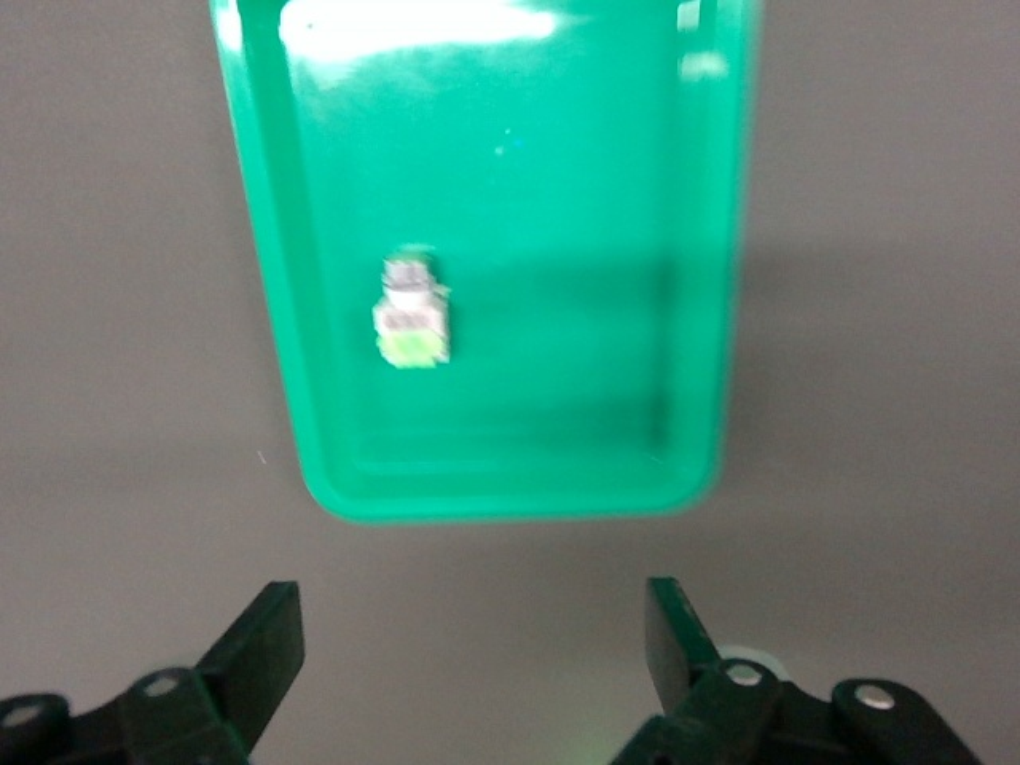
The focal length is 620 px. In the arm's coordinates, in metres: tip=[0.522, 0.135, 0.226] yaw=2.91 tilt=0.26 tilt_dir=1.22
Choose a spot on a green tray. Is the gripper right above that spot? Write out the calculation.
Green tray: pixel (553, 144)
Going straight down, the gripper lands at: (509, 356)
Offset right in the picture ≈ 0.028 m
Offset up in the picture ≈ 0.125 m
Picture right, in the arm's axes = (cos(yaw), sin(yaw)) = (cos(2.91), sin(2.91)) = (-0.973, 0.230)
Picture up, in the arm's axes = (-sin(yaw), cos(yaw)) = (-0.230, -0.973)
Move = offset right × picture right + offset up × picture up = 0.028 × (-0.973, 0.230) + 0.125 × (-0.230, -0.973) = (-0.056, -0.115) m
New position = tip + move = (0.522, 0.135) + (-0.056, -0.115) = (0.466, 0.020) m
Length of the move = √((-0.056)² + (-0.115)²) = 0.128 m
Lined up (within 0.02 m)? 0.128 ≥ 0.02, so no
